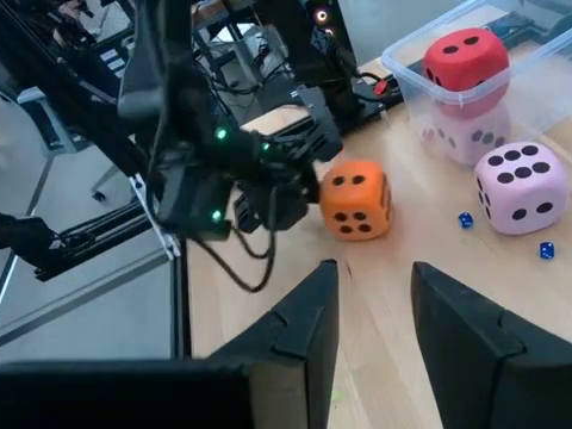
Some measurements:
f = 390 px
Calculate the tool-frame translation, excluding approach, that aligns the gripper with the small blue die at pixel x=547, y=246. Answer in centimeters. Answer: Go 21.6 cm to the right and 12.9 cm down.
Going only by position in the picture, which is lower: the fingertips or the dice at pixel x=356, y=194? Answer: In the picture, the fingertips appear lower than the dice at pixel x=356, y=194.
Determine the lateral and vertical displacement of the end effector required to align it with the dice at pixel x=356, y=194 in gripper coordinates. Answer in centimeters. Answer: The in-plane displacement from the gripper axis to the dice at pixel x=356, y=194 amounts to 0.7 cm to the right and 9.0 cm down.
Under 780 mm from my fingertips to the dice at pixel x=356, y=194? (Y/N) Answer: Y
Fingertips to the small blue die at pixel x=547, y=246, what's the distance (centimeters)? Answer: 38.4 cm away.
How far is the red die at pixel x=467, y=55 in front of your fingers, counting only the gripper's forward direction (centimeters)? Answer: 38.3 cm in the pointing direction.
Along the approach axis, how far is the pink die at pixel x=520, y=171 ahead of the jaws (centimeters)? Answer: 31.3 cm ahead.
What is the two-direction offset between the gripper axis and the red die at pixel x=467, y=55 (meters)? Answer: The in-plane displacement from the gripper axis to the red die at pixel x=467, y=55 amounts to 0.133 m to the right and 0.069 m up.
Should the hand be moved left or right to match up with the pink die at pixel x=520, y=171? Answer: It's right for the pink die at pixel x=520, y=171.
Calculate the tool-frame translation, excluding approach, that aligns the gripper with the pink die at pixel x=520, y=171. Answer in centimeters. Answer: In the gripper's own frame, pointing the fingers straight at the pink die at pixel x=520, y=171 calls for a shift of 18.3 cm to the right and 5.0 cm down.
